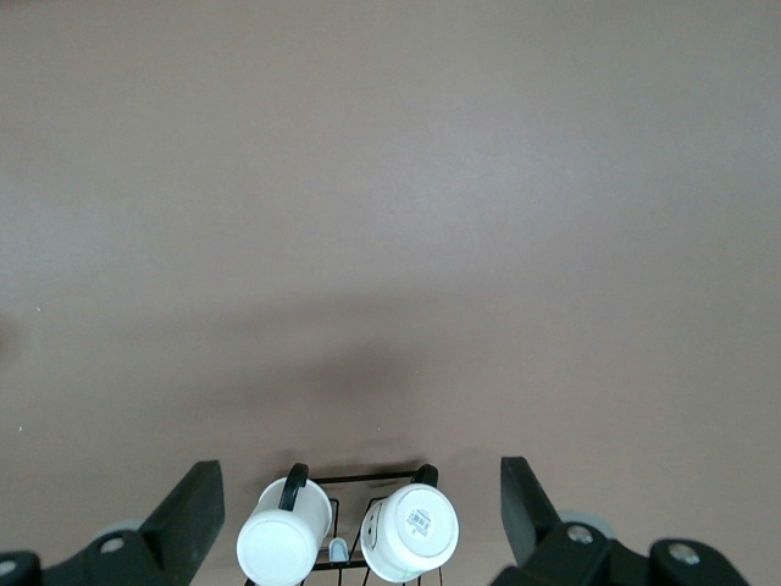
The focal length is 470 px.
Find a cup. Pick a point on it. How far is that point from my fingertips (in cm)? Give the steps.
Where the fingertips would meet: pixel (362, 466), depth ≈ 16.4 cm
Cup: pixel (408, 528), depth ≈ 50.3 cm
Forward = object depth − fingertip depth = 50.3 − 16.4 = 33.9 cm
Right of the fingertips ≈ 2.6 cm
Down from the fingertips ≈ 19.0 cm
Straight-line distance = √(forward² + right² + down²) = √(33.9² + 2.6² + 19.0²) = 38.9 cm
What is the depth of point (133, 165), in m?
0.60
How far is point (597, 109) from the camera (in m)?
0.58
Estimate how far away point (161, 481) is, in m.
0.66
